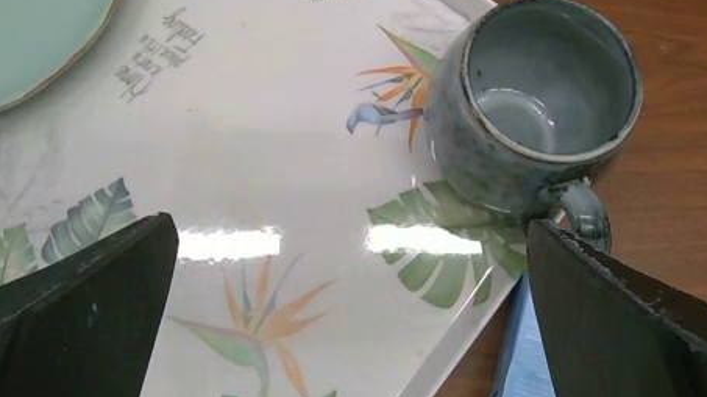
Mirror this picture across its vertical midline: is the leaf-patterned tray located at (x=245, y=100) now left or right of centre? Answer in JSON. Answer: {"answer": "right"}
In photo terms, if a rope tied to the grey mug is pulled rightwards, does the grey mug move toward the centre or away from the centre? Answer in JSON. Answer: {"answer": "away from the centre"}
Which side, left or right, should the arm veer to avoid clipping the leaf-patterned tray located at (x=245, y=100)? Answer in JSON. Answer: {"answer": "right"}
When adding a border on one side to centre the grey mug, which side gets the border, left or right? Answer in JSON. Answer: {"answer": "right"}
